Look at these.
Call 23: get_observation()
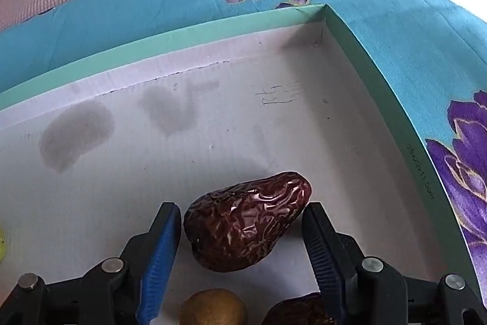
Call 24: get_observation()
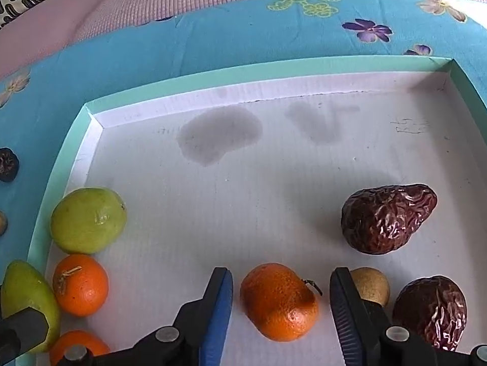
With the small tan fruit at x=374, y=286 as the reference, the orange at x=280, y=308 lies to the left in the picture.
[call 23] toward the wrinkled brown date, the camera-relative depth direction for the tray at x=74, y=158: closer
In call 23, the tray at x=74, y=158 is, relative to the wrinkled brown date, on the left.
